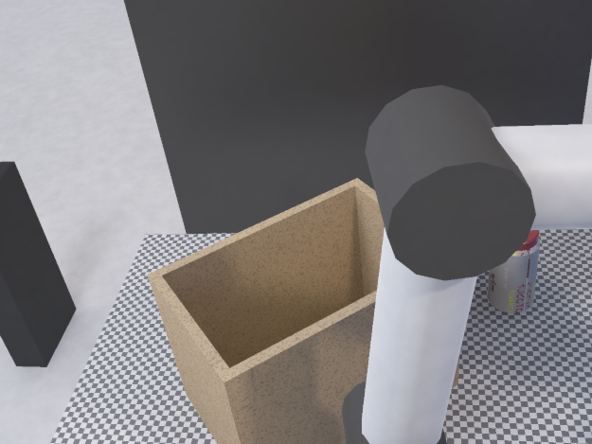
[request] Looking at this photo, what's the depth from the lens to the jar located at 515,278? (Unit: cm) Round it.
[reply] The depth is 97cm.
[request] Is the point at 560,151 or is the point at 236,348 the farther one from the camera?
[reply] That would be the point at 236,348.
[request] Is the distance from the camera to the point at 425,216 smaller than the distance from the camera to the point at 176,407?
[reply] Yep
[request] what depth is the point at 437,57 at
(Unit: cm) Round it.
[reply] Approximately 121cm.
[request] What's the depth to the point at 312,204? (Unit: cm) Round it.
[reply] Estimated at 91cm.
